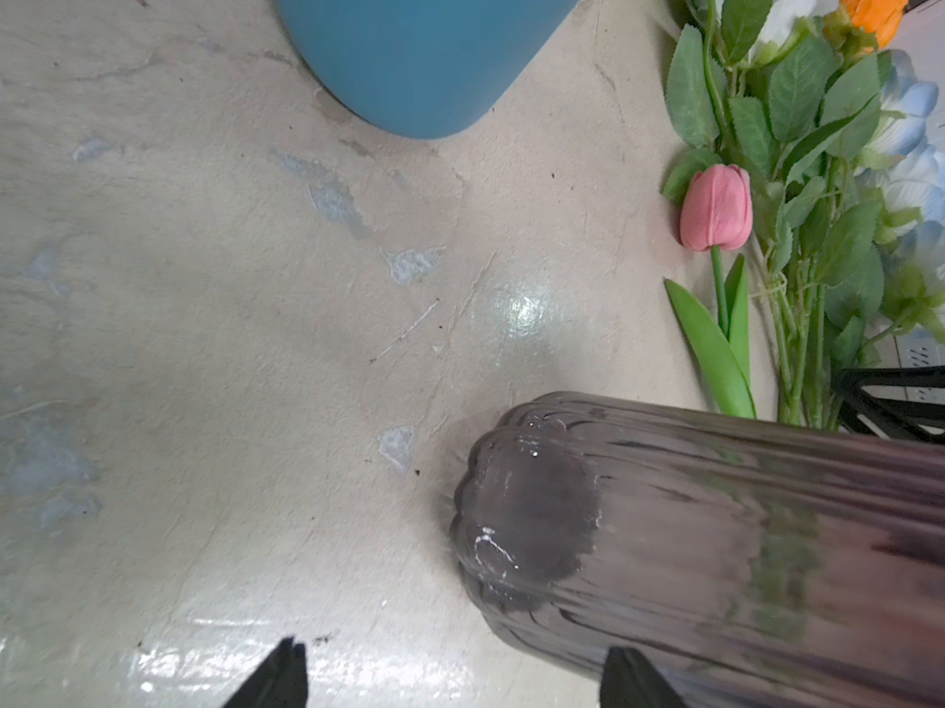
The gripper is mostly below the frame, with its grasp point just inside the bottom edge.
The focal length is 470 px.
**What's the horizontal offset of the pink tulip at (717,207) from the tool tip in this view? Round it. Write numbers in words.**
right fourteen centimetres

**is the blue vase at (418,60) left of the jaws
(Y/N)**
Y

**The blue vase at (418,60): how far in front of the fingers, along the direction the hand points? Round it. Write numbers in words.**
twelve centimetres

